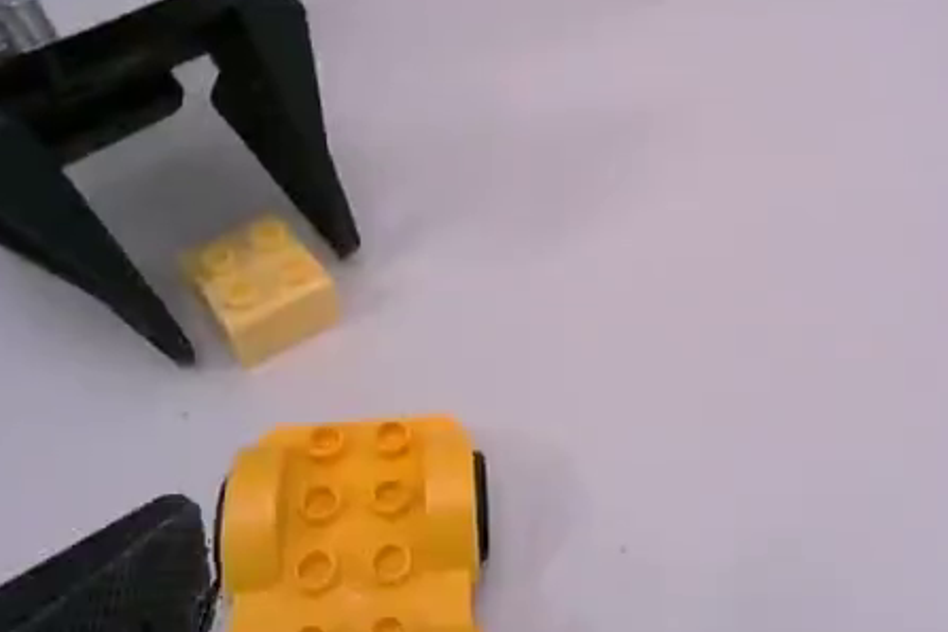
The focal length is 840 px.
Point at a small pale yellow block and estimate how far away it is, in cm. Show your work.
Pixel: (266, 287)
Endpoints: (235, 232), (294, 345)
Span in pixels = sqrt((294 - 235)^2 + (345 - 232)^2) = 127 px
Physical span ≈ 3.9 cm
Depth = focal length * physical span / span in pixels = 840 * 3.9 / 127 = 25.8 cm
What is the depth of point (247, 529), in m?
0.180
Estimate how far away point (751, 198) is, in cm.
31.8
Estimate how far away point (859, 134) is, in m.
0.354
